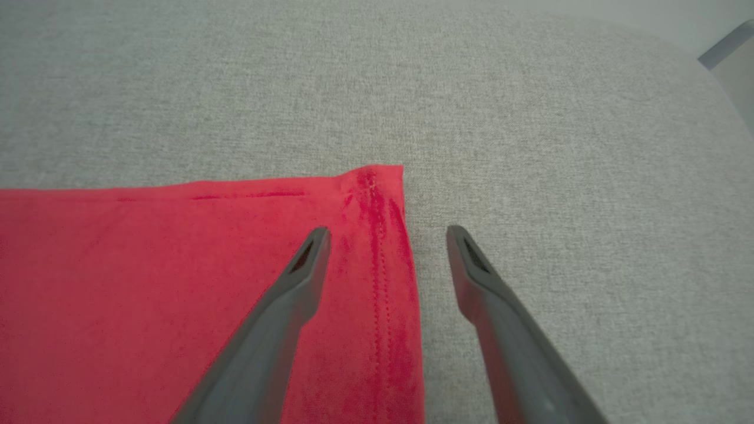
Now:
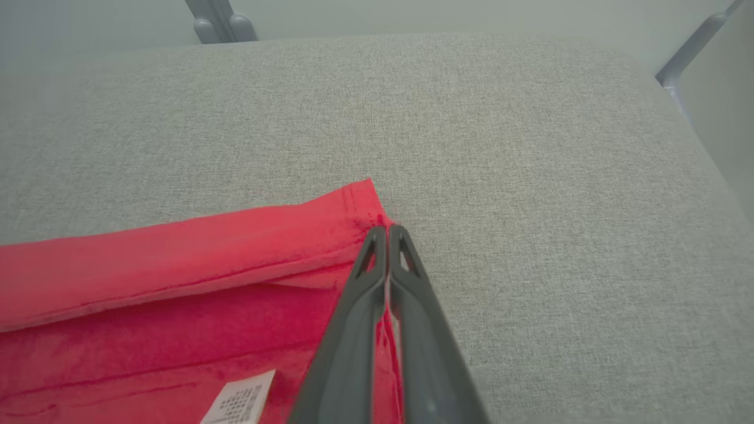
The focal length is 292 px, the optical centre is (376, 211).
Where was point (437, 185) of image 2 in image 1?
[505, 253]
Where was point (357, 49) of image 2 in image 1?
[378, 16]
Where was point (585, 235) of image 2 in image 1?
[689, 334]
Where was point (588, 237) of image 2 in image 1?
[691, 337]
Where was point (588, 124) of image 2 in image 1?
[681, 164]
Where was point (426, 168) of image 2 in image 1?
[488, 224]
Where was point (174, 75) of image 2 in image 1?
[94, 31]
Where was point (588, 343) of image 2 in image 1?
out of view
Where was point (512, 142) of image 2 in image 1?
[598, 187]
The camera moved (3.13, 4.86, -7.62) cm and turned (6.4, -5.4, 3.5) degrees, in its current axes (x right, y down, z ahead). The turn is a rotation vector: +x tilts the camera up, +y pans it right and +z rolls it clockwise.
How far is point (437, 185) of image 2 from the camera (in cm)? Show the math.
In image 1: (505, 253)
Lens distortion: small
Without the rotation = (505, 253) rotated by (-6.4, 5.4, -3.5) degrees = (546, 280)
Disparity in x = 546 - 437 = 109 px
Pixels from centre = 546 - 376 = 170 px
Depth = (focal length × move right - pixels from centre × move ahead) / disparity = (292 × 3.13 - 170 × (-7.62)) / 109 = (913.96 - (-1295.4)) / 109 = 2209.36 / 109 = 20.3 cm
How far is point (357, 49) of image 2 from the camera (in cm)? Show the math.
In image 1: (378, 16)
Lens distortion: small
Without the rotation = (378, 16) rotated by (-6.4, 5.4, -3.5) degrees = (394, 59)
Disparity in x = 394 - 357 = 37 px
Pixels from centre = 394 - 376 = 18 px
Depth = (focal length × move right - pixels from centre × move ahead) / disparity = (292 × 3.13 - 18 × (-7.62)) / 37 = (913.96 - (-137.16)) / 37 = 1051.12 / 37 = 28.4 cm
